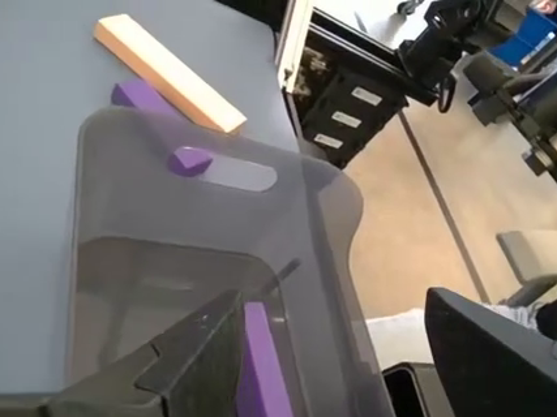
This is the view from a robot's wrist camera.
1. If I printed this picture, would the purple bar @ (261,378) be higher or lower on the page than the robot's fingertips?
lower
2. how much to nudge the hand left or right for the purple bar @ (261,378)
25 mm left
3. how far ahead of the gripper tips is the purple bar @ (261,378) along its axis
63 mm
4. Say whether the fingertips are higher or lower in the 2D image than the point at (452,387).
higher
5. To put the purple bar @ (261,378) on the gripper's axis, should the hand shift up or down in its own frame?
down
